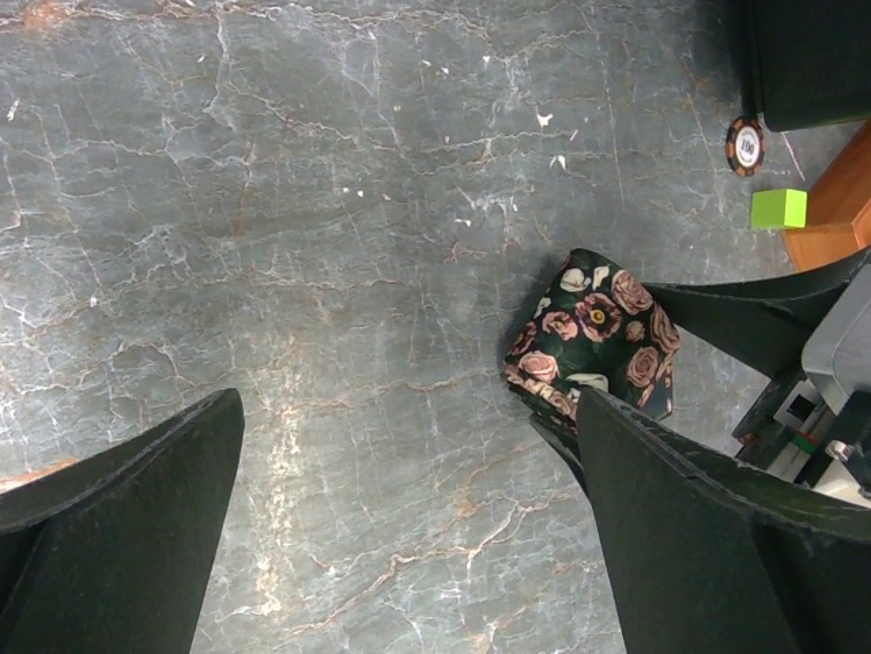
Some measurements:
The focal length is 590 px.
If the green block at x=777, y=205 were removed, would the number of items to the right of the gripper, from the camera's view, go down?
yes

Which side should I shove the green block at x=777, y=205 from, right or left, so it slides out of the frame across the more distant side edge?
right

